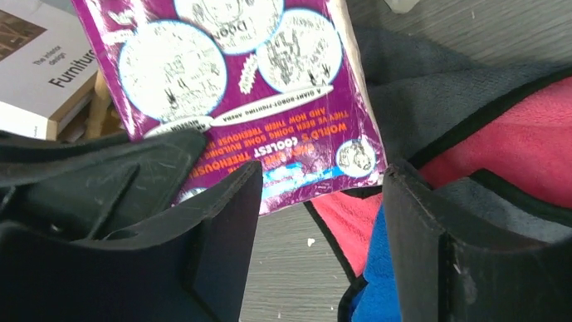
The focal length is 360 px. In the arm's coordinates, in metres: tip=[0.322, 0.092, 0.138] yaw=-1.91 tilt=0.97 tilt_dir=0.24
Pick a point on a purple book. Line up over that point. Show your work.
Purple book: pixel (208, 1)
Where the gripper would land: (425, 140)
Gap right in the image ~ -0.058 m
Gap up in the image ~ 0.074 m
Image right, in the arm's axes = (cos(yaw), sin(yaw)) = (cos(-1.91), sin(-1.91)) = (-0.333, -0.943)
Image up, in the arm's axes = (-sin(yaw), cos(yaw)) = (0.943, -0.333)
Move = gap right * image right + gap up * image up = -0.058 * (-0.333, -0.943) + 0.074 * (0.943, -0.333) = (0.089, 0.030) m
Goal = tip + move = (0.322, 0.092) + (0.089, 0.030) = (0.411, 0.122) m
Distance to move = sqrt(0.089**2 + 0.030**2) = 0.094 m
Lined up already (within 0.02 m)? 0.094 >= 0.02, so no
